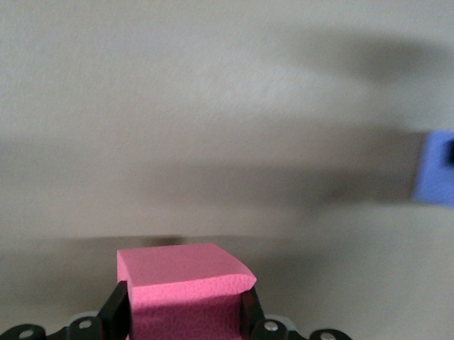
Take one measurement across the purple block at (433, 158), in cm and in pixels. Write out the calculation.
Actual size ≈ 6.3 cm
Opposite edges: (433, 132), (433, 202)
Size in pixels = 202 − 132 = 70 px
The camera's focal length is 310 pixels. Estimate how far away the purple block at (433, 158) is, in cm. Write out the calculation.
Depth = focal length × actual size ÷ size in pixels = 310 × 6.3 ÷ 70 = 27.9 cm
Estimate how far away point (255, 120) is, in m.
0.214
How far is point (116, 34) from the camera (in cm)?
18.0
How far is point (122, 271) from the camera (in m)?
0.159
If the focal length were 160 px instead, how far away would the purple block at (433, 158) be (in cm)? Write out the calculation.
Depth = focal length × actual size ÷ size in pixels = 160 × 6.3 ÷ 70 = 14.4 cm
